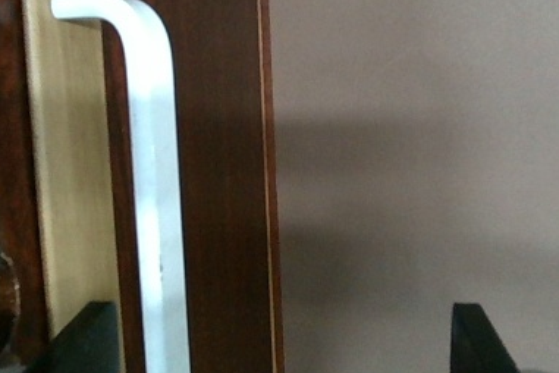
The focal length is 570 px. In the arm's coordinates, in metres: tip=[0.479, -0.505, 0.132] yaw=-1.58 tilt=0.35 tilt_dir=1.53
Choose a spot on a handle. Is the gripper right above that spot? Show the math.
Handle: pixel (147, 52)
Going straight down, the gripper lands at: (394, 214)
Error right in the image ≈ -0.032 m
Error up in the image ≈ 0.082 m
Image right, in the arm's axes = (cos(yaw), sin(yaw)) = (cos(-1.58), sin(-1.58)) = (-0.009, -1.000)
Image up, in the arm's axes = (-sin(yaw), cos(yaw)) = (1.000, -0.009)
Move = error right × image right + error up × image up = -0.032 × (-0.009, -1.000) + 0.082 × (1.000, -0.009) = (0.082, 0.031) m
New position = tip + move = (0.479, -0.505) + (0.082, 0.031) = (0.561, -0.474) m
Distance to move = √(0.082² + 0.031²) = 0.088 m
Lined up (within 0.02 m)? 0.088 ≥ 0.02, so no
